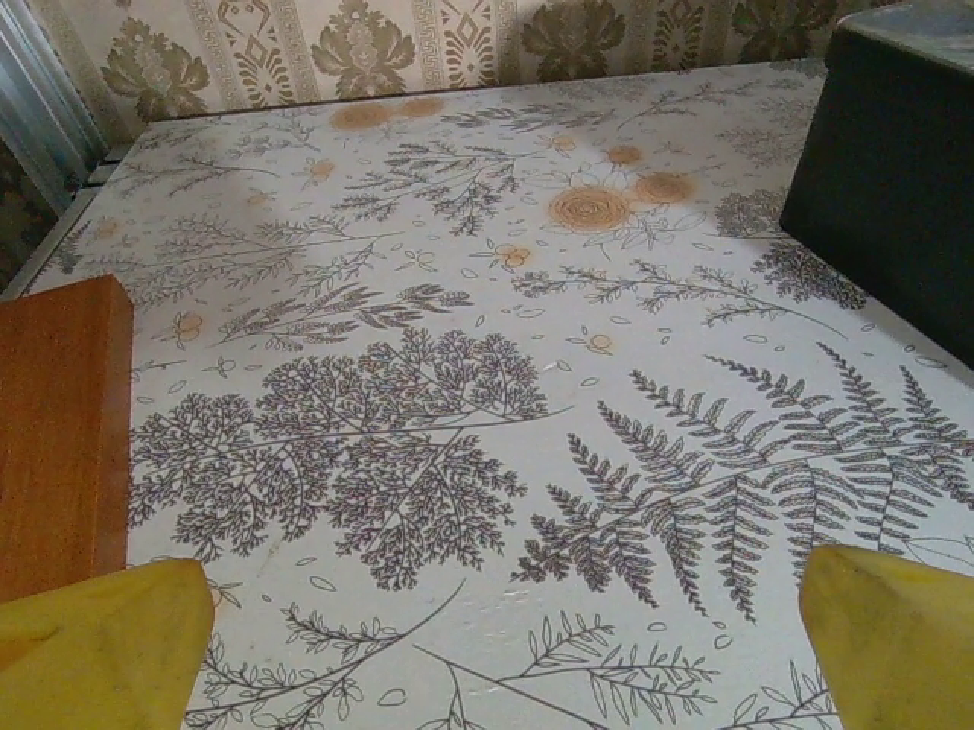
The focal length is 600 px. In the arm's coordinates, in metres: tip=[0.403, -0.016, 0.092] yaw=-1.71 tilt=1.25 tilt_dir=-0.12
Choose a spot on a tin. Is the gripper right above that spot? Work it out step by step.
Tin: at (898, 169)
Where the gripper would land: (523, 719)
Offset right in the picture ≈ 0.145 m
Offset up in the picture ≈ 0.157 m
Picture right, in the arm's axes = (cos(yaw), sin(yaw)) = (cos(-1.71), sin(-1.71)) = (-0.139, -0.990)
Picture up, in the arm's axes = (-sin(yaw), cos(yaw)) = (0.990, -0.139)
Move = offset right × picture right + offset up × picture up = 0.145 × (-0.139, -0.990) + 0.157 × (0.990, -0.139) = (0.135, -0.165) m
Goal = tip + move = (0.403, -0.016) + (0.135, -0.165) = (0.538, -0.181) m
Distance to move = √(0.135² + (-0.165)²) = 0.213 m
Lined up (within 0.02 m)? 0.213 ≥ 0.02, so no
